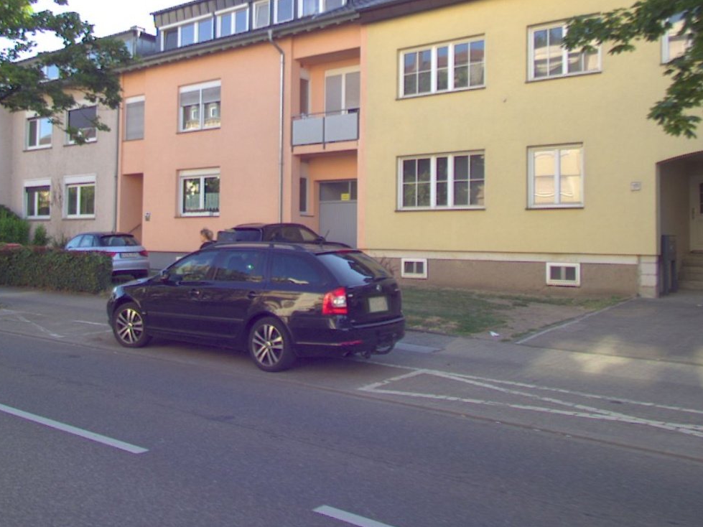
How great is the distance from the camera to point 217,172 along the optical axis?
79.8ft

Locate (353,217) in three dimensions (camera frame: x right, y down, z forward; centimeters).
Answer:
(3, -142, 2289)

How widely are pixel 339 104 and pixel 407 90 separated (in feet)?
10.4

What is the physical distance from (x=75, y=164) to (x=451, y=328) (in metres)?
21.9

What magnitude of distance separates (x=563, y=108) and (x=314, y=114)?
8.26m

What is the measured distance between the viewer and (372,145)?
20763mm

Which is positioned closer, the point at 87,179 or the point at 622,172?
the point at 622,172

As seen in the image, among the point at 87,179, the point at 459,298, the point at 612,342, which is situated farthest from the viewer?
the point at 87,179

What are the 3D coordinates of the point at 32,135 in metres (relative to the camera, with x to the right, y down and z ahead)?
(-15.34, -5.96, 32.47)

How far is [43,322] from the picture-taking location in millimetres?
12010

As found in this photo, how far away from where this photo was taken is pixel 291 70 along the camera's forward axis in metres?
22.4

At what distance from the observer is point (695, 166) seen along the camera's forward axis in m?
21.5

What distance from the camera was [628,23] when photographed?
8.00 meters

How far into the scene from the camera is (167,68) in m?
25.4

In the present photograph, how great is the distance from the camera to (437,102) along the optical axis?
1967 centimetres

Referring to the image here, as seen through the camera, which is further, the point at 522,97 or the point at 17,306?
the point at 522,97

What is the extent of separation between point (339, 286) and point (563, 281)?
1142 cm

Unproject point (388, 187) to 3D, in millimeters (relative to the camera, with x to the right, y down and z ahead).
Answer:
(1020, -2098, 20503)

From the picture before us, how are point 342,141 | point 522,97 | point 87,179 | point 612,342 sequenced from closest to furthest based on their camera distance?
point 612,342, point 522,97, point 342,141, point 87,179

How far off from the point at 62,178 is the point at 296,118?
12.5m

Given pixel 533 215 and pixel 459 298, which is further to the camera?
pixel 533 215

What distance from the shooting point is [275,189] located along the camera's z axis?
74.6 ft

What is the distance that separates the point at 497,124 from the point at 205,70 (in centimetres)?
1084
